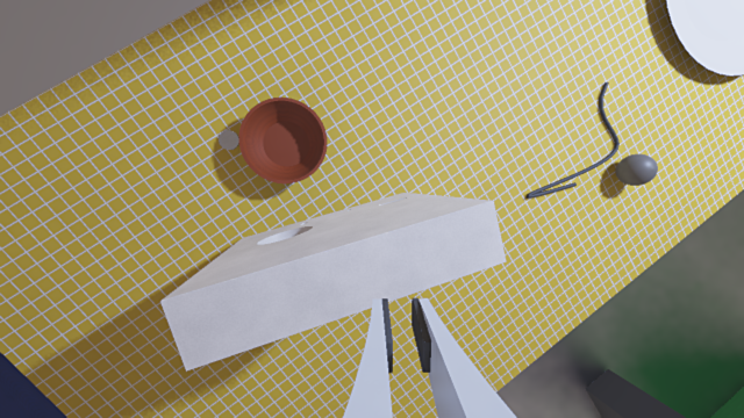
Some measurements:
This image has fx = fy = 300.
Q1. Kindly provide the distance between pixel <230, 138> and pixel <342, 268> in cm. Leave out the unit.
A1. 21

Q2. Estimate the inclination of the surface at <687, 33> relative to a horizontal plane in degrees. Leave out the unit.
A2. 17

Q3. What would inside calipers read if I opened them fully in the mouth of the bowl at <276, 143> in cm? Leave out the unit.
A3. 8

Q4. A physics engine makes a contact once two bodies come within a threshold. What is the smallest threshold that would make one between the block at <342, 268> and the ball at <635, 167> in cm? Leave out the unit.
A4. 27

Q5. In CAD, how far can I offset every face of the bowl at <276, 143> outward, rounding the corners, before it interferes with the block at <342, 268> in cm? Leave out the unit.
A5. 4

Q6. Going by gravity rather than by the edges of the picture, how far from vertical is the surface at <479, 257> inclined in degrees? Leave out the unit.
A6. 90

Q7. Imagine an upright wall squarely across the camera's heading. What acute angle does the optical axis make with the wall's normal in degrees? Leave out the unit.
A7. 78

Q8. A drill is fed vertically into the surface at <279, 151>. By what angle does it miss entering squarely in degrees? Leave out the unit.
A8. 0

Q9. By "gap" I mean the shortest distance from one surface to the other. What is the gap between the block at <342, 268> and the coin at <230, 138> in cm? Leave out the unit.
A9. 9

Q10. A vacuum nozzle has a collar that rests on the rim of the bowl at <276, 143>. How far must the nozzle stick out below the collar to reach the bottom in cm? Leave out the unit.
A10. 2

